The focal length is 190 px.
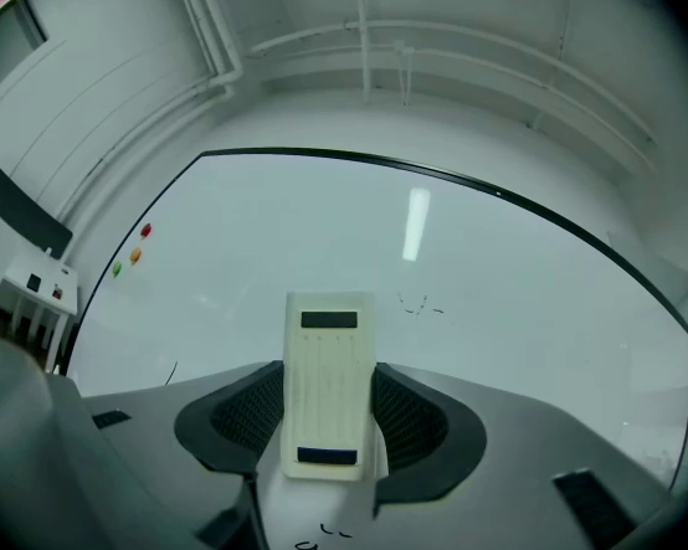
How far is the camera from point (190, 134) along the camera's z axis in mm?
1130

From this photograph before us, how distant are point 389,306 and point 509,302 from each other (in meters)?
0.098

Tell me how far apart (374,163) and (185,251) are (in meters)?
0.276

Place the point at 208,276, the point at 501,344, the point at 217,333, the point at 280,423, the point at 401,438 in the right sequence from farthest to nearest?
1. the point at 208,276
2. the point at 217,333
3. the point at 501,344
4. the point at 280,423
5. the point at 401,438

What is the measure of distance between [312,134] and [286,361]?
1186 mm

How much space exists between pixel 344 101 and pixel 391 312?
1.709 m

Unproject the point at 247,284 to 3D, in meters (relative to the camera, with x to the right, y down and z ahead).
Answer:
(-0.090, 0.010, 0.164)

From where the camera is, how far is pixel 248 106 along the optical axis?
148.7 cm

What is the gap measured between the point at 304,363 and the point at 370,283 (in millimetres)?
78

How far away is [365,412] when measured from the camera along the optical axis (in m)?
0.088

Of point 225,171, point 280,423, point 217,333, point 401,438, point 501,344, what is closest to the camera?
point 401,438

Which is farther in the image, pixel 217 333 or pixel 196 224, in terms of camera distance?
pixel 196 224

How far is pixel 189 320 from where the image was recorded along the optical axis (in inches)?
6.18

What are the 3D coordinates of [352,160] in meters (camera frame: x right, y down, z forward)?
(0.012, -0.151, 0.224)

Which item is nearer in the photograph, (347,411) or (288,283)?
(347,411)

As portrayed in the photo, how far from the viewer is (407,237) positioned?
0.521 ft

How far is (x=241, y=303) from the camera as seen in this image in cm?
15.6

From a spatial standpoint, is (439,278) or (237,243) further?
(237,243)

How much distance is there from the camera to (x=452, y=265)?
141 mm

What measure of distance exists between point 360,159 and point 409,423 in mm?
266

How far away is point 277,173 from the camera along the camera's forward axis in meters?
0.240

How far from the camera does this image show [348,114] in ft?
3.269

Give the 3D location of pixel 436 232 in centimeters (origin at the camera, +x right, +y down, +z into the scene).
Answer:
(8.3, -3.7, 15.7)
